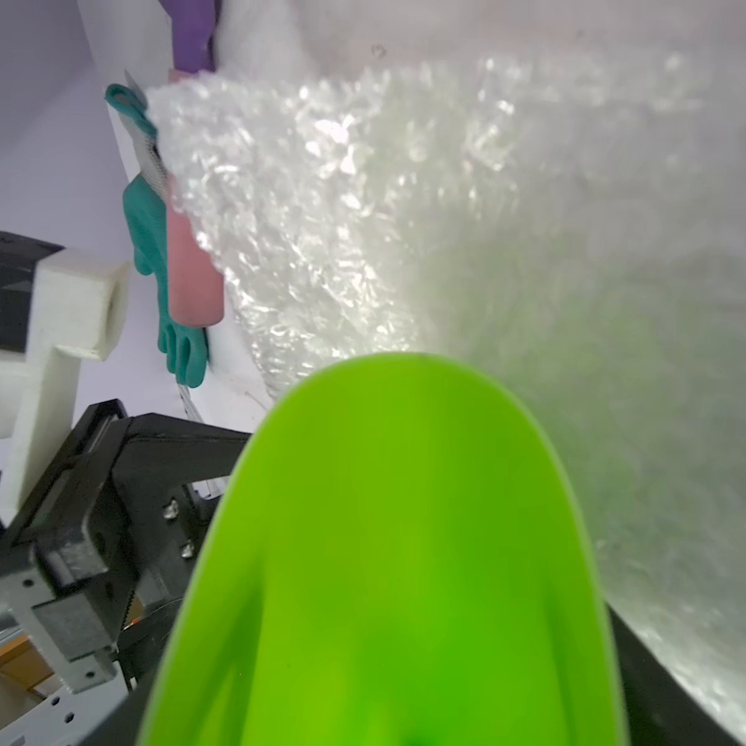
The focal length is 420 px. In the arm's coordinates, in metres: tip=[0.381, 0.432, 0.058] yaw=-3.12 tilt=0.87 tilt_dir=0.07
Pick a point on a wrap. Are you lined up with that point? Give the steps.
Wrap: pixel (361, 194)
Where the gripper would land, going straight down: (509, 513)
Error right in the picture ~ -0.042 m
Error up in the picture ~ 0.076 m
Picture right, in the arm's axes = (cos(yaw), sin(yaw)) = (cos(-3.12), sin(-3.12)) = (-1.000, -0.022)
Picture up, in the arm's axes = (-sin(yaw), cos(yaw)) = (0.022, -1.000)
Move = error right * picture right + error up * picture up = -0.042 * (-1.000, -0.022) + 0.076 * (0.022, -1.000) = (0.044, -0.075) m
Target = tip + move = (0.381, 0.432) + (0.044, -0.075) = (0.425, 0.357) m
Length of the move = sqrt(0.044**2 + (-0.075)**2) = 0.087 m
Lined up (within 0.02 m)? 0.087 >= 0.02, so no
